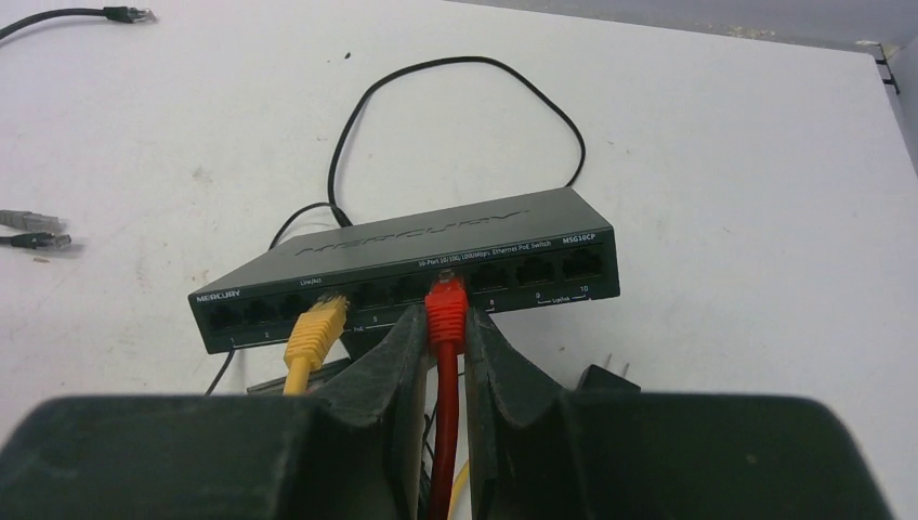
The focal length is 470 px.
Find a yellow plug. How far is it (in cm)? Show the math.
Location: (319, 322)
Opposite edges: (292, 331), (327, 353)
Apparent size = sqrt((327 - 292)^2 + (353 - 331)^2) = 41 px
Actual size: about 1.4 cm
Distance from the camera = focal length * actual size / apparent size = 470 * 1.4 / 41 = 16.0 cm
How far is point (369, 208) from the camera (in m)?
0.381
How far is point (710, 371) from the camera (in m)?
0.331
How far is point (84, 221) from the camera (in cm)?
36.8
